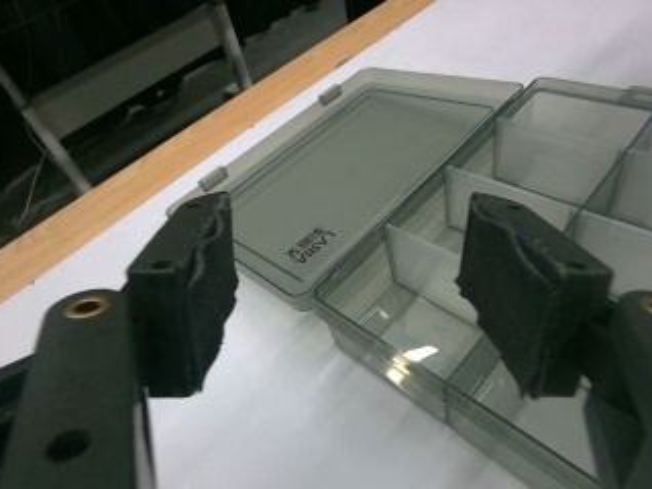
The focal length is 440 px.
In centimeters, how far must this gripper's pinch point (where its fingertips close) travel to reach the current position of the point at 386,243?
10.4

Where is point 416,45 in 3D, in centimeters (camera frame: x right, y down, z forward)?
(8.6, -18.7, 41.7)

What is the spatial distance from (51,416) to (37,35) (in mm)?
1682

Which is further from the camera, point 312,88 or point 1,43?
point 1,43

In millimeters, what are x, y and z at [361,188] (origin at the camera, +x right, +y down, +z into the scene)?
(23, -36, 288)

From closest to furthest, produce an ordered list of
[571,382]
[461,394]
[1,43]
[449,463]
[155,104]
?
[571,382], [461,394], [449,463], [1,43], [155,104]

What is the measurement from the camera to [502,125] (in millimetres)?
239

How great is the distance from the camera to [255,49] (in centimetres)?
218.7

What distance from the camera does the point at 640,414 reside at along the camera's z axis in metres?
0.061

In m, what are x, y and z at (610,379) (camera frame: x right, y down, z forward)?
(0.045, 0.022, 0.070)

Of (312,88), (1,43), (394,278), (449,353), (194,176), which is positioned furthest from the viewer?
(1,43)

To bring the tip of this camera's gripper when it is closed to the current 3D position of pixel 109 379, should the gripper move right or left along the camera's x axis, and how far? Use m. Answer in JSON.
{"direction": "left", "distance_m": 0.032}

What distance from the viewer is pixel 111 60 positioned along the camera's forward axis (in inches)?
57.65

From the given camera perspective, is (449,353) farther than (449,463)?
Yes

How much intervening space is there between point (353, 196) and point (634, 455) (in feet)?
0.761

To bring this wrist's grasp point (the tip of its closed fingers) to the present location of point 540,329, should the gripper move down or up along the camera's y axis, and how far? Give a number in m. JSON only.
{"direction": "down", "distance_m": 0.020}

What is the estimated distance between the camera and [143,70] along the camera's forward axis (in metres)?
1.536

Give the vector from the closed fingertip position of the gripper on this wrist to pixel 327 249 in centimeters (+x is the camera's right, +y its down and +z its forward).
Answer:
(-0.3, 0.7, 14.2)

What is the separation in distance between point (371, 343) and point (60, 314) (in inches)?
4.55

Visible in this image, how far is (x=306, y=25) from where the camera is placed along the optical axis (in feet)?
7.493

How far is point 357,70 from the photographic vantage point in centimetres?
40.6

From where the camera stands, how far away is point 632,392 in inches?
2.47

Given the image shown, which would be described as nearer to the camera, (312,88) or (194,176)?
(194,176)

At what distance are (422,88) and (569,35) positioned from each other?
14.1cm

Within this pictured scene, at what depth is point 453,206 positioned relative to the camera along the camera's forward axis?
23.5 cm

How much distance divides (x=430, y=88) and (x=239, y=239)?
7.74 inches

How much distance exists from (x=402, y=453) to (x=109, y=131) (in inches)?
82.43
